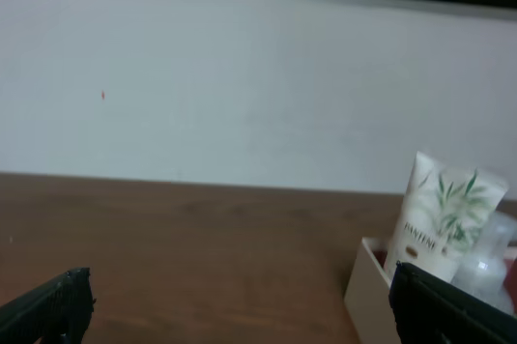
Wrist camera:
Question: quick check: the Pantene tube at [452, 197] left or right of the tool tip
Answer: right

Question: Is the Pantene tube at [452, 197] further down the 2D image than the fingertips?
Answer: no

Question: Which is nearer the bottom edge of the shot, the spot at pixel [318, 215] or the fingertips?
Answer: the fingertips

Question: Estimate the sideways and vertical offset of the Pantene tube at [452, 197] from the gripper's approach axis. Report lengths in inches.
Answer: 7 inches to the right and 2 inches down

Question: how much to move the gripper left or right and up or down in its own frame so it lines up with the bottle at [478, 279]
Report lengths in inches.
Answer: 8 inches to the right and 5 inches down

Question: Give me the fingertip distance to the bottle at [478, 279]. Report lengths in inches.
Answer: 11 inches

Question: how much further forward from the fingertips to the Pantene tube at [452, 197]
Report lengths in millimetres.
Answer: 141 millimetres

